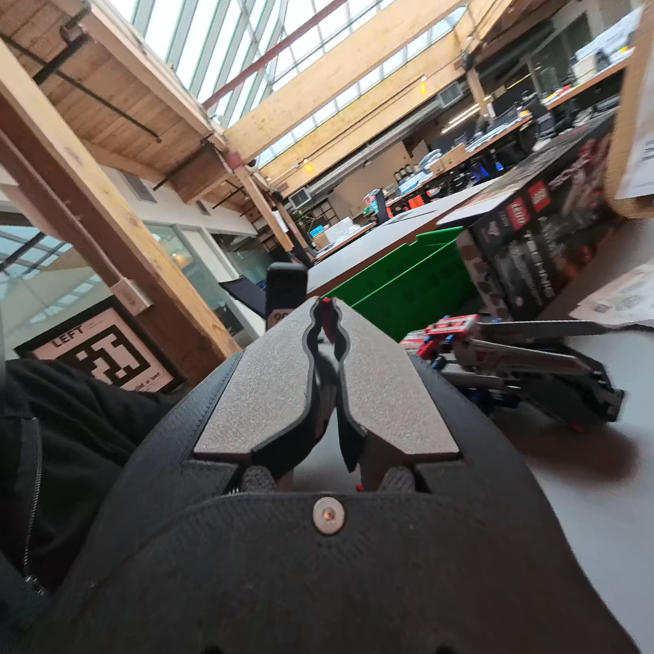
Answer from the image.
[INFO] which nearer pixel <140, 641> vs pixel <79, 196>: pixel <140, 641>
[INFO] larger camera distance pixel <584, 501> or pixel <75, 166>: pixel <75, 166>
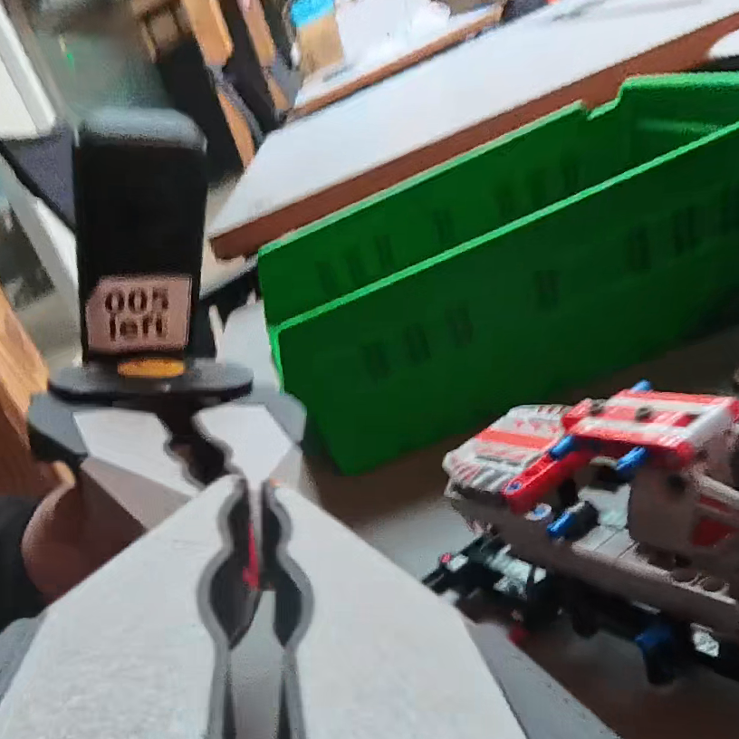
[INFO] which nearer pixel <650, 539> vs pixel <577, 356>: pixel <650, 539>
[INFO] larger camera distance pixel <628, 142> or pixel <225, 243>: pixel <225, 243>
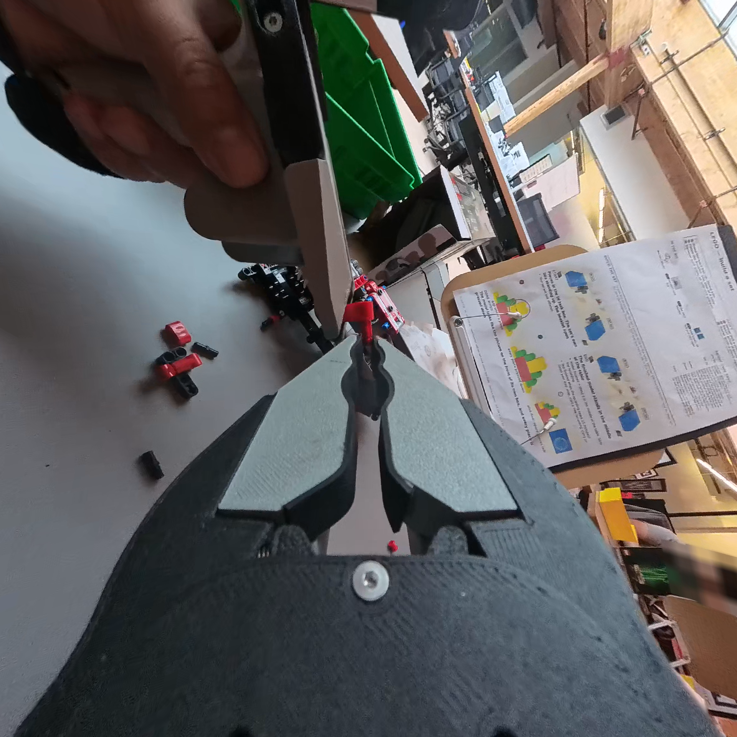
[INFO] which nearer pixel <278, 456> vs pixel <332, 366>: pixel <278, 456>
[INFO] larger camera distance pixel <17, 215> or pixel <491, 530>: pixel <17, 215>
